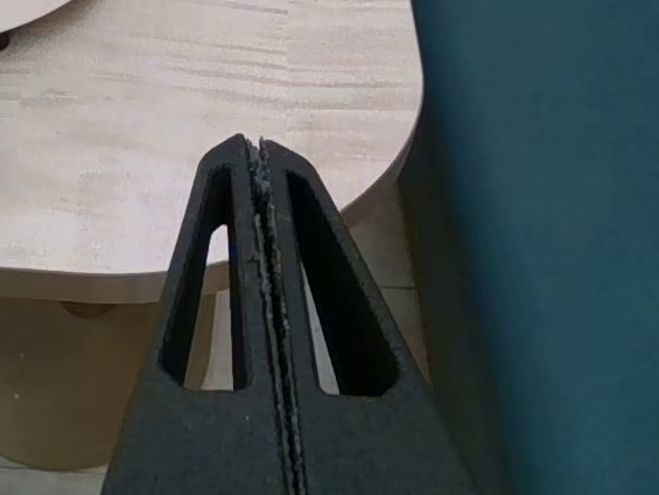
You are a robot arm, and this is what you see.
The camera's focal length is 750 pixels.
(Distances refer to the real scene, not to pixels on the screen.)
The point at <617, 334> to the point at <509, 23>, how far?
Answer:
Approximately 16.9 inches.
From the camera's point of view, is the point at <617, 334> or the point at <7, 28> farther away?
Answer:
The point at <617, 334>.
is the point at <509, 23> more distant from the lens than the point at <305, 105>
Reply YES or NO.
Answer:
YES.
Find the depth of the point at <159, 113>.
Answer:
Approximately 13.4 inches.
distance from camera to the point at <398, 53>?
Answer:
Approximately 15.0 inches.
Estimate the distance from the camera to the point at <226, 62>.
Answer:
Approximately 14.5 inches.
